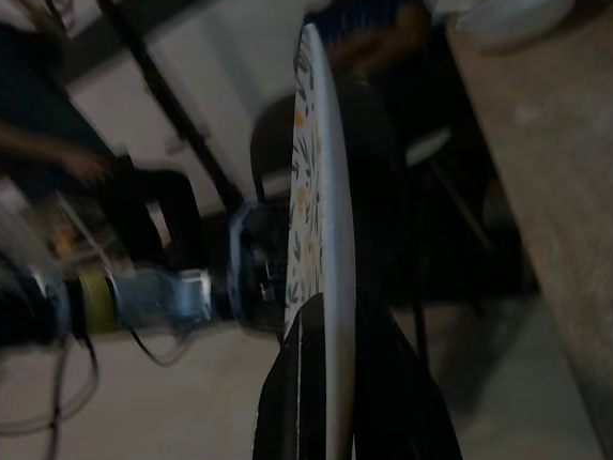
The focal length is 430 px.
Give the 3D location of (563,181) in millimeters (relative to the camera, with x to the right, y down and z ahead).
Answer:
(182, -34, 305)

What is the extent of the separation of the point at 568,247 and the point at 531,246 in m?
0.021

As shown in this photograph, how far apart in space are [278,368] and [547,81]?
495mm

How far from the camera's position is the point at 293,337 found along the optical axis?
0.075m

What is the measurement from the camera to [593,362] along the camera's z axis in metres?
0.192

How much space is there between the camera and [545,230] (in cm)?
27.4

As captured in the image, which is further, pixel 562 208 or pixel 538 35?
pixel 538 35

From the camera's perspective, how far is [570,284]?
231 mm

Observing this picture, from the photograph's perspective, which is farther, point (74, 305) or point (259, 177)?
point (259, 177)

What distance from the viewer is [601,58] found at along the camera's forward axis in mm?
441

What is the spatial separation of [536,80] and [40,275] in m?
0.527

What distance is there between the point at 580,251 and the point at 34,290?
0.382 meters

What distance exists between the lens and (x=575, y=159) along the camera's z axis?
0.319 metres

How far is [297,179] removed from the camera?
0.166 meters

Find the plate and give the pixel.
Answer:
(318, 241)

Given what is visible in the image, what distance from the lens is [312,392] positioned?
6.7 cm

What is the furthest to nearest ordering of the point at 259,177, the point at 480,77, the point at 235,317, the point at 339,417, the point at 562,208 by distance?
1. the point at 259,177
2. the point at 480,77
3. the point at 235,317
4. the point at 562,208
5. the point at 339,417

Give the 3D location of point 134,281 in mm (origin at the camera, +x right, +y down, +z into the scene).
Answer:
(-155, 47, 388)
